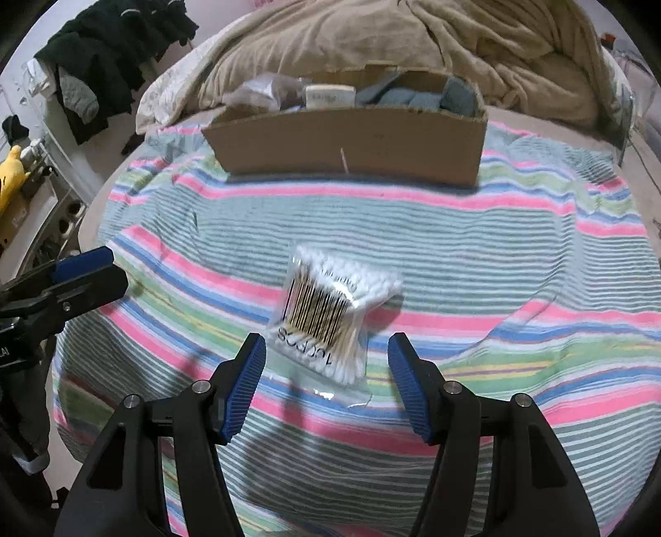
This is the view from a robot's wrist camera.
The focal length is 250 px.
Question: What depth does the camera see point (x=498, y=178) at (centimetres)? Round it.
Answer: Somewhere near 17 cm.

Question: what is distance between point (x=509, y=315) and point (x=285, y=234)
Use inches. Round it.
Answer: The distance is about 7 in.

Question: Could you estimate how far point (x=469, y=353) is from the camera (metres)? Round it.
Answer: Around 0.12 m.

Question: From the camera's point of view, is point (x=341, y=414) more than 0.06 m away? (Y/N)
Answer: Y

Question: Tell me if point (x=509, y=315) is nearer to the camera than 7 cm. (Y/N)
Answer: N

